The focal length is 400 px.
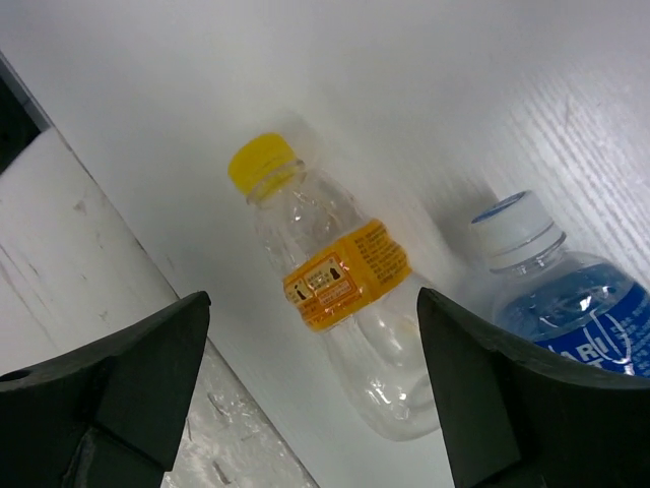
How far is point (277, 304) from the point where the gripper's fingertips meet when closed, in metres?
0.083

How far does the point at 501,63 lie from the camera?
0.182m

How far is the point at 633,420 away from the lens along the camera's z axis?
48 mm

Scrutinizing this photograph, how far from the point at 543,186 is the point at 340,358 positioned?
137 mm

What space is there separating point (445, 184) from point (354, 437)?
153mm

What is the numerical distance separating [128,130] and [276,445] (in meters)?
0.206

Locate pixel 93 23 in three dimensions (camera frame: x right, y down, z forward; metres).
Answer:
(-0.129, -0.124, 0.220)

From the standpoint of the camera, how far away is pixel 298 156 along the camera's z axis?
0.210 meters

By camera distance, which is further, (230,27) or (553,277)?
(230,27)

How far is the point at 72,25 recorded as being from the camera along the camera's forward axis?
0.223m

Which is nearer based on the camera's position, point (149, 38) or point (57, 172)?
point (149, 38)

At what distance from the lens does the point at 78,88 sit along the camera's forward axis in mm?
229

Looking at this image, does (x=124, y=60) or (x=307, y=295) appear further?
(x=124, y=60)

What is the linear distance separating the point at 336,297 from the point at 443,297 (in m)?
0.044

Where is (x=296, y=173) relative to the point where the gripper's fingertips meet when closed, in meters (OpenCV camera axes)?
(-0.009, -0.053, 0.039)

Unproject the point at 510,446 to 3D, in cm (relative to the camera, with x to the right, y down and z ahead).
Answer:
(3.5, 3.8, 7.6)

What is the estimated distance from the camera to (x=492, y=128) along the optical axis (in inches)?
7.41

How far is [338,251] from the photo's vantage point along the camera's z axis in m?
0.162

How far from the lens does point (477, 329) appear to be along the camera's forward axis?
0.332 feet

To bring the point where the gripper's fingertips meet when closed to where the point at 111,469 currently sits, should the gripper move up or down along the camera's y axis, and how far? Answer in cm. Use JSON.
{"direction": "down", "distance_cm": 2.7}

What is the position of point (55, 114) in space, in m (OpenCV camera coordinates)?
(-0.161, -0.079, 0.236)

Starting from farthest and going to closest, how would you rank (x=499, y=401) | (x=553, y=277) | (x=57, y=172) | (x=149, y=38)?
(x=57, y=172) → (x=149, y=38) → (x=553, y=277) → (x=499, y=401)

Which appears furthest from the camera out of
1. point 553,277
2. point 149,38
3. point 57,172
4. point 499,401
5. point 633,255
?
point 57,172

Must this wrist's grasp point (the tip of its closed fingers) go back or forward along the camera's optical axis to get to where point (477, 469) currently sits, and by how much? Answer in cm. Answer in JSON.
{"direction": "back", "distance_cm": 5.6}

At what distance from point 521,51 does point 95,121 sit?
22.9cm

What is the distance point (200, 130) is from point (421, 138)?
118 millimetres

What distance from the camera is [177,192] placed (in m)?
0.228
